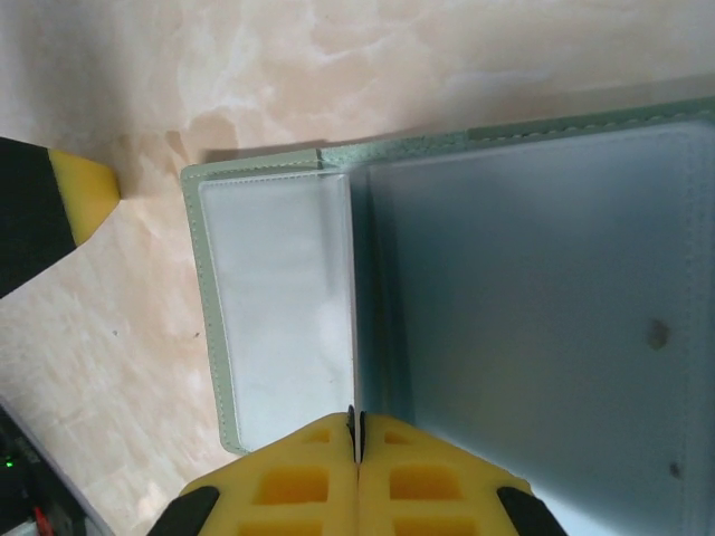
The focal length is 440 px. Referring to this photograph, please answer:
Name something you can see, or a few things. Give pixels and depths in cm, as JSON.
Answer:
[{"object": "card holder", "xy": [279, 302], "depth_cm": 13.8}]

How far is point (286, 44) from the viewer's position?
0.12m

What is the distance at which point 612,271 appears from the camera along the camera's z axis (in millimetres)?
81

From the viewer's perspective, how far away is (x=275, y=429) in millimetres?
155

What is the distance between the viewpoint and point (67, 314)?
0.26m

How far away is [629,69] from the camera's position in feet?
0.24

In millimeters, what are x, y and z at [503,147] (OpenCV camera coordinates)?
(29, -25, 88)

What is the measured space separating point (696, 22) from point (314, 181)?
0.275ft

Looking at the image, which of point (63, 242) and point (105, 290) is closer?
point (63, 242)

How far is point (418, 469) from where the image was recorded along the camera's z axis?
0.07 meters

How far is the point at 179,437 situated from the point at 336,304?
5.37 inches

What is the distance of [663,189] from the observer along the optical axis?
74 millimetres

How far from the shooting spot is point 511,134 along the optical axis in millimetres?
87

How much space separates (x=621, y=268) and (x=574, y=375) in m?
0.02

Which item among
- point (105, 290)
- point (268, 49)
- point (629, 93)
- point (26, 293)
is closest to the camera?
point (629, 93)

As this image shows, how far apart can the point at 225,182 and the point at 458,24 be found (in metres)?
0.09

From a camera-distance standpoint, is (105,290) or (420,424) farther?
(105,290)

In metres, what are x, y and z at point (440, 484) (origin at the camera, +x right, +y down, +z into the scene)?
(0.013, 0.034, 0.071)
